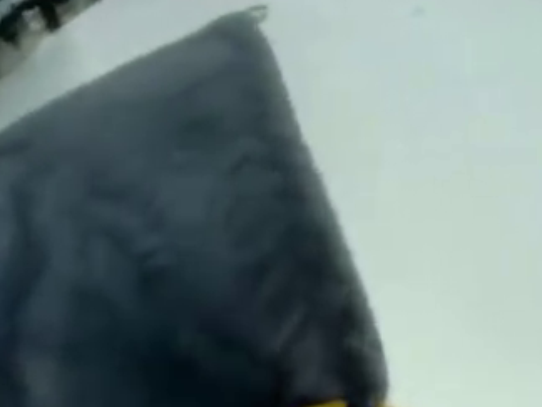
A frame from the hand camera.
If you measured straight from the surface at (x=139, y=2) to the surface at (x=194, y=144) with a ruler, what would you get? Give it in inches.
17.3 in
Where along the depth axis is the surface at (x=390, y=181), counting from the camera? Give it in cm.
16.3 cm
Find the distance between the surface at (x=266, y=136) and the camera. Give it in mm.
185 mm
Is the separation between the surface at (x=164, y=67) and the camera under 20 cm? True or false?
false
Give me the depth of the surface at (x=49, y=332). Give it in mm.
153 mm
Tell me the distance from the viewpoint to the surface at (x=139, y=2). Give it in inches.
18.7 in
